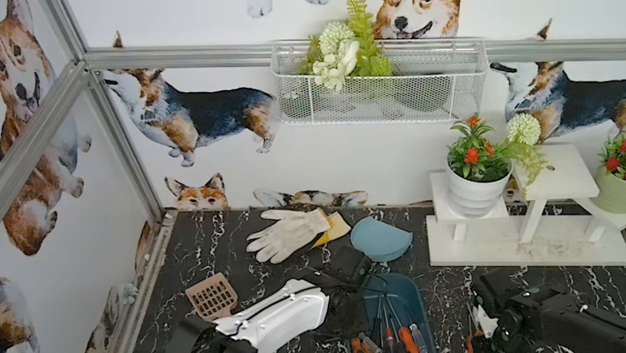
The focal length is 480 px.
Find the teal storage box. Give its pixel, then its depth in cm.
(409, 300), 101.7 cm
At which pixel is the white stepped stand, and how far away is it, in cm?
(552, 217), 123.5 cm
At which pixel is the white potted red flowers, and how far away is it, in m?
(478, 175), 0.956 m
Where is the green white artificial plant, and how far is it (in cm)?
(340, 52), 80.3 cm
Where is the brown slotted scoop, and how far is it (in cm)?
(214, 297), 107.2 cm
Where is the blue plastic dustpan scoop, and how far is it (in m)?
(379, 241), 1.175 m
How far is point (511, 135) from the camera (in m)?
0.918
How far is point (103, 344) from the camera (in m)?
1.023
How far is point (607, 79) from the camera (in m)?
1.024
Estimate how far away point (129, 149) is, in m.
1.097
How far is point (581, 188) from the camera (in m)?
0.974
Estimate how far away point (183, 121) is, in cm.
107.6
